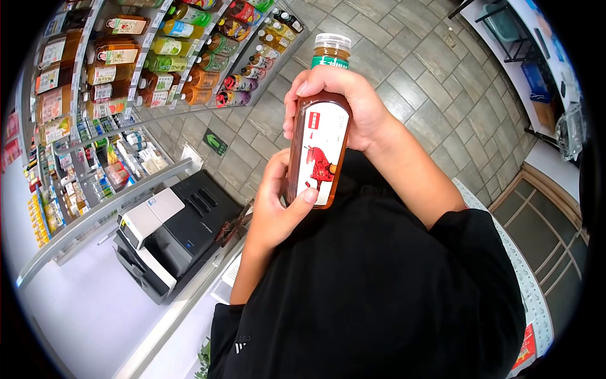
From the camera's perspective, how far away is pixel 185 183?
1.451 m

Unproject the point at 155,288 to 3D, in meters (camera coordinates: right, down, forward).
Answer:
(-0.957, 0.678, 0.878)

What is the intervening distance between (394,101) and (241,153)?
1.269 metres

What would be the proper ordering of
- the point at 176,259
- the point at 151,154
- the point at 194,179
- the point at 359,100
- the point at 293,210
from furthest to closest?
the point at 151,154 → the point at 194,179 → the point at 176,259 → the point at 293,210 → the point at 359,100

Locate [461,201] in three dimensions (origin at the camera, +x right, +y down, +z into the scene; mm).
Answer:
(264, 27, 237)

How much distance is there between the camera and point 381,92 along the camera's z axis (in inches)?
43.06

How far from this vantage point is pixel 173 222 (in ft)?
3.966

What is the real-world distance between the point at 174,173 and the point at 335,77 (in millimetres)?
2145

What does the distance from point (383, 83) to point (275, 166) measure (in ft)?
3.896

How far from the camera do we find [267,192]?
25.1 cm

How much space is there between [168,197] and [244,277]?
1.358m

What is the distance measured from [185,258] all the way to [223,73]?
49.53 inches

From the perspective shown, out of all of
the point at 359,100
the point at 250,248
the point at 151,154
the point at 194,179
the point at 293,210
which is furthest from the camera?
the point at 151,154

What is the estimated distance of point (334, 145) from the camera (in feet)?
0.647

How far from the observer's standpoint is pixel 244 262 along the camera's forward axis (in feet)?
0.959

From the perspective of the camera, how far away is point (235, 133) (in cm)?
152.6

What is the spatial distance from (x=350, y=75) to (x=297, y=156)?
10.0 cm

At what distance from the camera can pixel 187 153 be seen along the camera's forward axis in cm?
171.9

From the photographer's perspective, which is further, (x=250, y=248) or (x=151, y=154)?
(x=151, y=154)

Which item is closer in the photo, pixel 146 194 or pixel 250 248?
pixel 250 248

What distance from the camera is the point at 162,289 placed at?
90.1cm

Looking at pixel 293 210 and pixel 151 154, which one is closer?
pixel 293 210

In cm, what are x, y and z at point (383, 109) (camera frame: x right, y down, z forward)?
(8.7, -7.9, 18.0)
